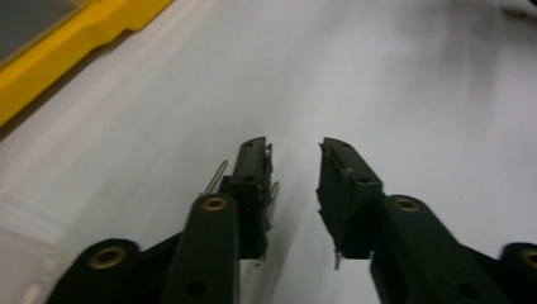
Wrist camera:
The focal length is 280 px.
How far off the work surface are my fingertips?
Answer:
I'd estimate 2.7 centimeters.
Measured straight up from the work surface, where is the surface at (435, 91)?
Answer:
It's 0.0 centimeters up.
